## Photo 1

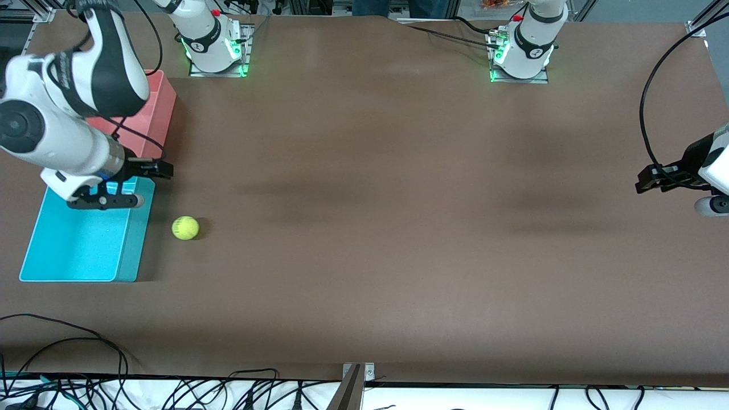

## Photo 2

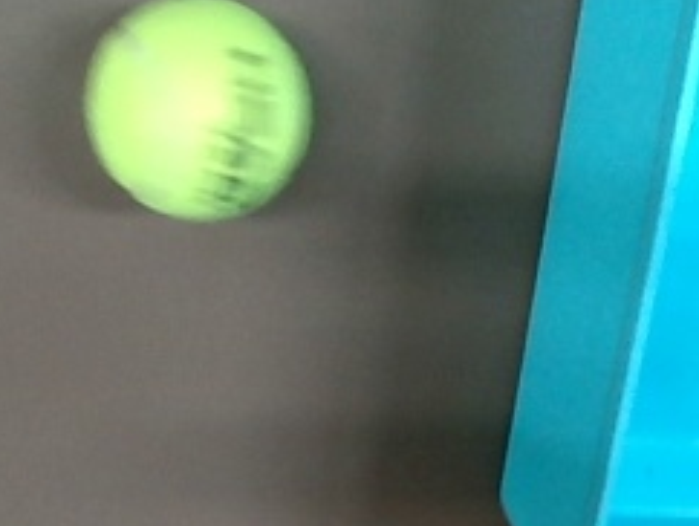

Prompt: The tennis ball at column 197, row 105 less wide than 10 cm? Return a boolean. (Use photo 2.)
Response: true

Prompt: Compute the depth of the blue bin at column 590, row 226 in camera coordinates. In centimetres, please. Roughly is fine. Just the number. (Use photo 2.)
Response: 35

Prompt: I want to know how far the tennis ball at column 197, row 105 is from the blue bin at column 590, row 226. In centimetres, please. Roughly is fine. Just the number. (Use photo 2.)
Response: 13

